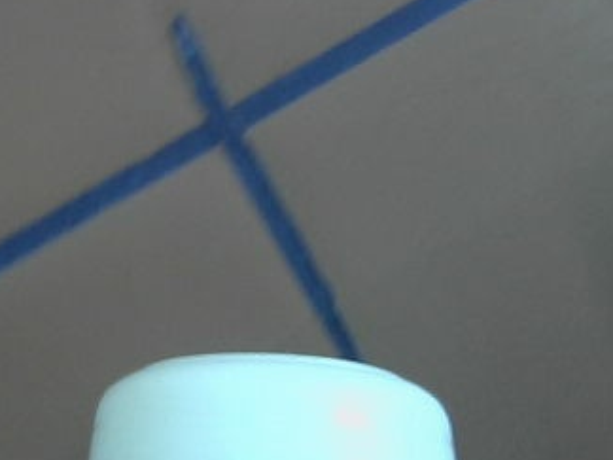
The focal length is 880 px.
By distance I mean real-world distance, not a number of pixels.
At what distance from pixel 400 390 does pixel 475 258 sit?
0.599 ft

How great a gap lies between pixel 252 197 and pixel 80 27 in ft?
0.270

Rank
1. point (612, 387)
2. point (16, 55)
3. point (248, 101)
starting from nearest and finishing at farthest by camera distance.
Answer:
point (16, 55), point (248, 101), point (612, 387)

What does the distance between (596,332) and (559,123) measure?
88 millimetres

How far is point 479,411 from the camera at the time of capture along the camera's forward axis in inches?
14.19

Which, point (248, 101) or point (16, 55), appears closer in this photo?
point (16, 55)

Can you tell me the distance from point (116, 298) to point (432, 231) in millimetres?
115

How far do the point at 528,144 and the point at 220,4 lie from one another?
120 millimetres

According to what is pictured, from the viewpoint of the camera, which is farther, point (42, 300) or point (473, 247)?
point (473, 247)

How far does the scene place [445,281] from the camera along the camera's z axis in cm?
33.4

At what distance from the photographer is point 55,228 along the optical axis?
0.293 meters

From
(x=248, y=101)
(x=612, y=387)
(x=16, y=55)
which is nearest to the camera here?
(x=16, y=55)

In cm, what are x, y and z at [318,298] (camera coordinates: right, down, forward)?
(0.4, 2.5, 32.5)

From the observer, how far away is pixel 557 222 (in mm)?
333

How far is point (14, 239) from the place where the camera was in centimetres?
29.2

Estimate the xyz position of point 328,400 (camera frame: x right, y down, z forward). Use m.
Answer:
(0.003, 0.026, 0.137)

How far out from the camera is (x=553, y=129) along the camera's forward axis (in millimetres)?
318

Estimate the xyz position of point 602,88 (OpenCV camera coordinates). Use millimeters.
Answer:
(101, -49, 315)

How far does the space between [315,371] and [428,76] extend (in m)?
0.172

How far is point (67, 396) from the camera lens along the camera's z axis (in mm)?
320

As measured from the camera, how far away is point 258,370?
0.153m

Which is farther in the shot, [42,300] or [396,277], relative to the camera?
[396,277]

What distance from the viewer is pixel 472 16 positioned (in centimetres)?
29.5
